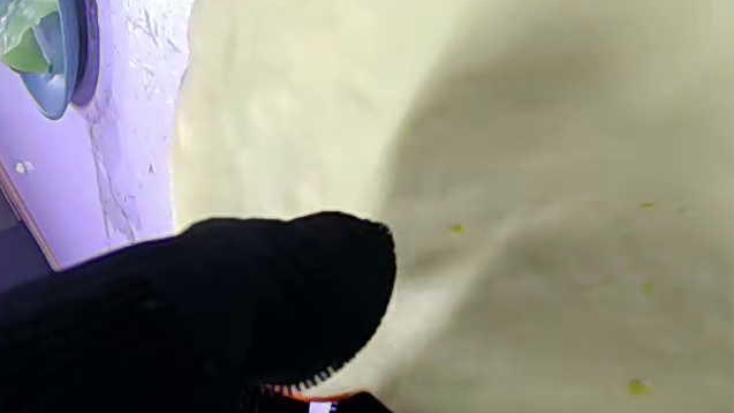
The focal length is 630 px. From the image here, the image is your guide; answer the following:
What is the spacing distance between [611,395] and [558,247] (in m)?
0.026

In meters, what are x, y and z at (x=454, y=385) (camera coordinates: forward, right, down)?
(0.112, 0.016, 0.033)

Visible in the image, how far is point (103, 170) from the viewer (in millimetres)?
466

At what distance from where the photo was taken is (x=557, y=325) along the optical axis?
10.3 cm

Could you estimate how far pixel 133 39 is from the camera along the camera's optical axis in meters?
0.355

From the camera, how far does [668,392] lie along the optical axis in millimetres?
99

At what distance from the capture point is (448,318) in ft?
0.362

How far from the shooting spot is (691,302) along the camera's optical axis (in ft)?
0.315

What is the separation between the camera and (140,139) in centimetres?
38.8

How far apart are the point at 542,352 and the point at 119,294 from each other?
0.074 metres

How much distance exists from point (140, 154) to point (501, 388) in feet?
1.104

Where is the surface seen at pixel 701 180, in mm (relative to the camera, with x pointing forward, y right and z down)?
(92, 48, -4)

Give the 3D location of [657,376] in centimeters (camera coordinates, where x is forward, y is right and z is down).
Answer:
(10.0, 4.6, 2.7)

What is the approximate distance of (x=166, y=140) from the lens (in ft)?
1.164

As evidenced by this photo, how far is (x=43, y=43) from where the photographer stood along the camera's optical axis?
0.422 meters

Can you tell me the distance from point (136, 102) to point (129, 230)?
4.68 inches

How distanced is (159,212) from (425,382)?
1.044 feet
